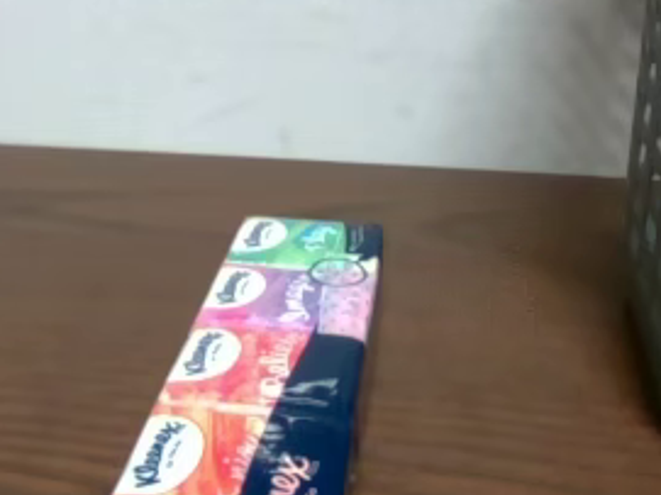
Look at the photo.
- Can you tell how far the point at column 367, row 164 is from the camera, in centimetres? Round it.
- 62 cm
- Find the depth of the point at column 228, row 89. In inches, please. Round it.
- 24 in
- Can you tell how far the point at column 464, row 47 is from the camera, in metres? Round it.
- 0.57 m
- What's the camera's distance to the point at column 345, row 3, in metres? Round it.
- 0.56 m
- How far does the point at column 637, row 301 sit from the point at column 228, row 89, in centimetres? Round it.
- 34 cm
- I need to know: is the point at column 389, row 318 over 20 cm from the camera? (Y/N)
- Y
